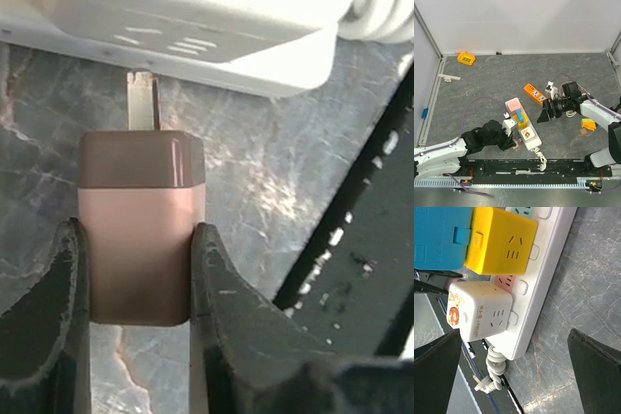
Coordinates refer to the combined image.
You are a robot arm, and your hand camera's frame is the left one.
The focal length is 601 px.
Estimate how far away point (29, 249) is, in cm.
18.6
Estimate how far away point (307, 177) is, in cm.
21.3
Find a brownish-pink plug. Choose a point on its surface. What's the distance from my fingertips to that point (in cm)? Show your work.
Where the fingertips would meet: at (147, 239), depth: about 14.9 cm
Brownish-pink plug: at (141, 231), depth: about 13.2 cm
Forward = object depth - fingertip depth = 13.2 - 14.9 = -1.7 cm
Right of the fingertips: about -0.1 cm
Down from the fingertips: about -0.4 cm
Straight-line distance = sqrt(forward^2 + right^2 + down^2) = sqrt((-1.7)^2 + (-0.1)^2 + (-0.4)^2) = 1.7 cm
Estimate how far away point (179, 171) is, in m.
0.131
